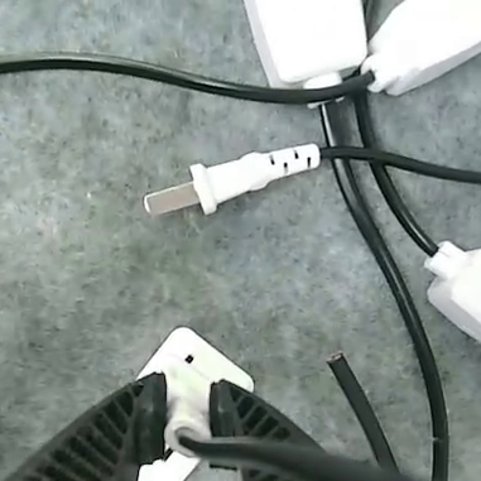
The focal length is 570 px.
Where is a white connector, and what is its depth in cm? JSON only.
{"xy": [219, 183], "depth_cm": 17.7}
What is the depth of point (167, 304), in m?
0.20
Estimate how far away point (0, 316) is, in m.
0.20
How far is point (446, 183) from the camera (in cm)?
19.6
